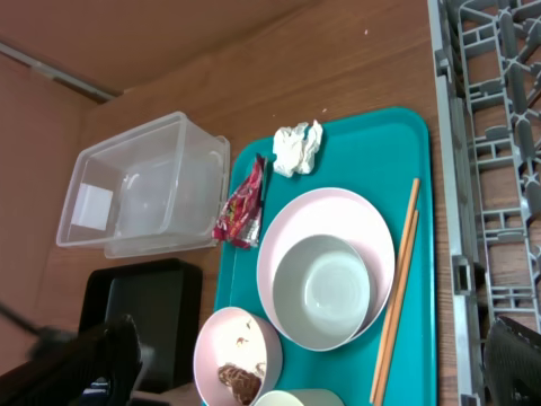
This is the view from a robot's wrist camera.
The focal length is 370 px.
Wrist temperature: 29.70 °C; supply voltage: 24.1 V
[request] Please say distance from gripper finger tip until the empty bowl @ x=319, y=288. Reply in plain English.
[reply] Straight-line range from the fingertips to the empty bowl @ x=319, y=288: 0.350 meters.
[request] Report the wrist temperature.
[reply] The wrist temperature is 29.70 °C.
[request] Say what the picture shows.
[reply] It shows a teal tray holding dishes, chopsticks and rubbish on a brown wood-look surface, with plastic containers on one side and a grey crate on the other.
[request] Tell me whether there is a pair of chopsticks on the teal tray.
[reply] Yes, a pair of wooden chopsticks is lying on the tray.
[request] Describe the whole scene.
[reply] A teal tray on a brown wood-look surface holds a pale bowl on a pink plate, a pink bowl with a crumpled brown item inside, wooden chopsticks, a red wrapper and a crumpled white tissue. To its left are clear plastic containers and a black bin, and to its right is a grey lattice crate. Dark gripper parts show at the lower corners.
